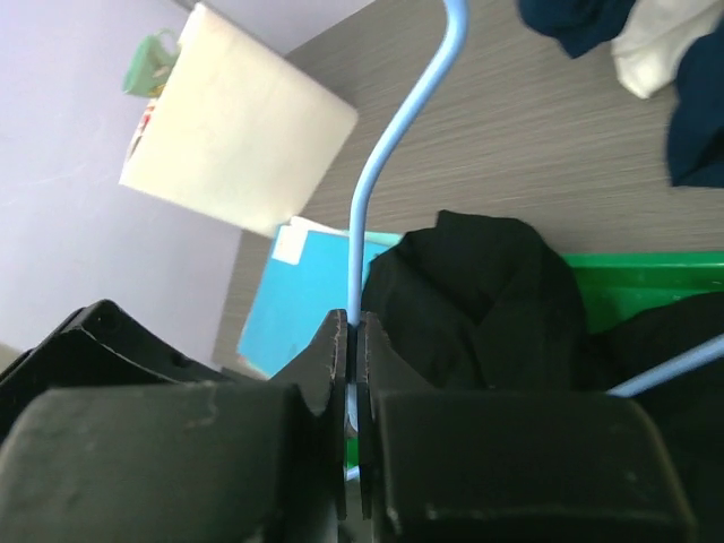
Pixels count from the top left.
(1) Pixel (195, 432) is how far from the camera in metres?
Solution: 0.032 m
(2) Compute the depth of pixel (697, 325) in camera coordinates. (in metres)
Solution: 0.298 m
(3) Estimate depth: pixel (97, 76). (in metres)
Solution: 0.766 m
